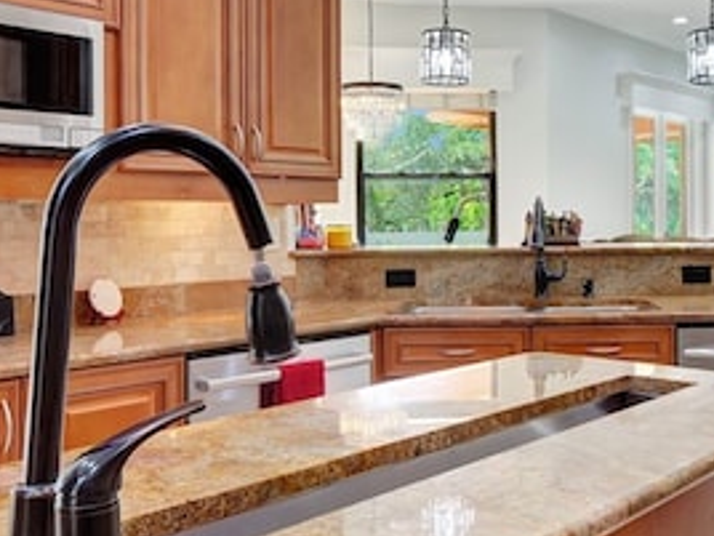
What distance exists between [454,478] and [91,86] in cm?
193

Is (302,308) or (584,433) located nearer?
(584,433)

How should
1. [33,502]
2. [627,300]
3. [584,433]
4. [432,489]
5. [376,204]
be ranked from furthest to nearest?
[376,204]
[627,300]
[584,433]
[432,489]
[33,502]

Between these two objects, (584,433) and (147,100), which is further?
(147,100)

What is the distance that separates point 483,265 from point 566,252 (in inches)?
14.1

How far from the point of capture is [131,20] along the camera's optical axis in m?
2.77

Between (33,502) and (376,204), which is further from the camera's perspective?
(376,204)

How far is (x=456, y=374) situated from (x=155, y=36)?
61.2 inches

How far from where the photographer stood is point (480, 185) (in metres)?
6.93

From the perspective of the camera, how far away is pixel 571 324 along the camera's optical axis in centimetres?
306

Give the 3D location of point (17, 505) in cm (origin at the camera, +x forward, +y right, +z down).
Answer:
(87, -29, 21)

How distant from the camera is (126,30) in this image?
2759 mm

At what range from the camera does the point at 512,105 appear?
22.5 feet

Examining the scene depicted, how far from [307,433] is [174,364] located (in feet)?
3.90

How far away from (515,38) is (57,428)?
259 inches

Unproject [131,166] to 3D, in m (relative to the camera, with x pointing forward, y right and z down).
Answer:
(2.82, -0.64, -0.30)

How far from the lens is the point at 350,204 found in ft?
22.9

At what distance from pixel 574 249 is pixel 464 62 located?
5.75 ft

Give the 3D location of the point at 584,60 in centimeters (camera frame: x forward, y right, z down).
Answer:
(727, 193, -177)

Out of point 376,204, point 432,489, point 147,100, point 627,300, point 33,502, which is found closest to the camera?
point 33,502

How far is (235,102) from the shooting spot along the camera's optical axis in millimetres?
3019

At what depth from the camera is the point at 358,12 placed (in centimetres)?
686

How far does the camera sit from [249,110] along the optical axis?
3.05 meters
